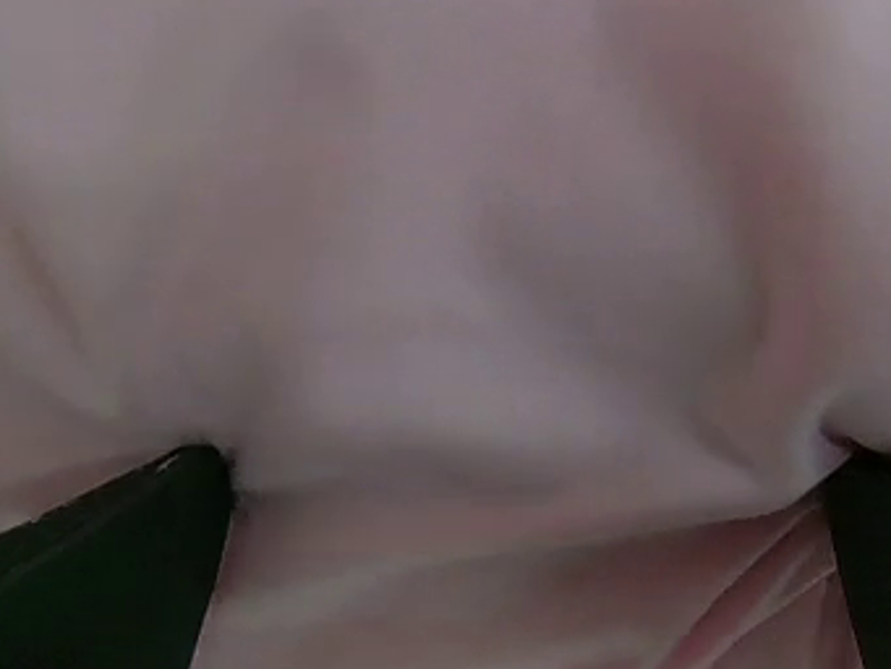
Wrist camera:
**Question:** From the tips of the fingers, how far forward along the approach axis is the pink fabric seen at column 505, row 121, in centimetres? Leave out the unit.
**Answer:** 2

